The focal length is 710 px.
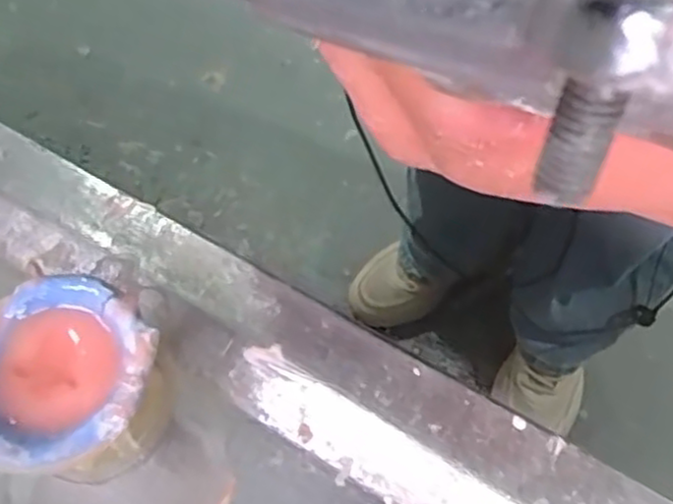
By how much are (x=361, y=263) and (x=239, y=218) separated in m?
0.209

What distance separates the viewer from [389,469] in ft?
0.585

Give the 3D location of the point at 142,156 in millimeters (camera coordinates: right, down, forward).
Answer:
(-311, -152, 1143)

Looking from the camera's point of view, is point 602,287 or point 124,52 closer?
point 602,287

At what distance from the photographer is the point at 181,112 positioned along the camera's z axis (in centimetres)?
117.2

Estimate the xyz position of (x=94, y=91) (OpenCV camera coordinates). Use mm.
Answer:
(-398, -264, 1182)

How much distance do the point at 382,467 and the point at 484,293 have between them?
2.780 feet

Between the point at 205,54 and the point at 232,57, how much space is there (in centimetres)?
5.4

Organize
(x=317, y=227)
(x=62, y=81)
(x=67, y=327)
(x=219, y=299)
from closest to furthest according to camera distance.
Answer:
(x=67, y=327), (x=219, y=299), (x=317, y=227), (x=62, y=81)

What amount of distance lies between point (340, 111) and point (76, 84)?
44.0 cm

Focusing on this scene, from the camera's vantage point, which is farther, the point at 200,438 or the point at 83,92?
the point at 83,92

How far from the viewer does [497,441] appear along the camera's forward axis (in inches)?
6.95

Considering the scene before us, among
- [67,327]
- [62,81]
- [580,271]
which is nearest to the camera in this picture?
[67,327]

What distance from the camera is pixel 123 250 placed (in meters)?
0.205

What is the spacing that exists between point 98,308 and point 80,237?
47 mm

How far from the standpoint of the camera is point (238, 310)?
196 millimetres

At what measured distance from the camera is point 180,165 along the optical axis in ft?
3.696

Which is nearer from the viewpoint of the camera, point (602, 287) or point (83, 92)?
point (602, 287)

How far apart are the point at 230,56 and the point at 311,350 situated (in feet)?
3.574

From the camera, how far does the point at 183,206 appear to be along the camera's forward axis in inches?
43.17

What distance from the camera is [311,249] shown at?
1.052m

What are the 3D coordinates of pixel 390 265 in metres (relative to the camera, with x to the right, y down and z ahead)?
(0.074, 0.019, 0.976)

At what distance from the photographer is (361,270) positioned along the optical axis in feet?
3.286
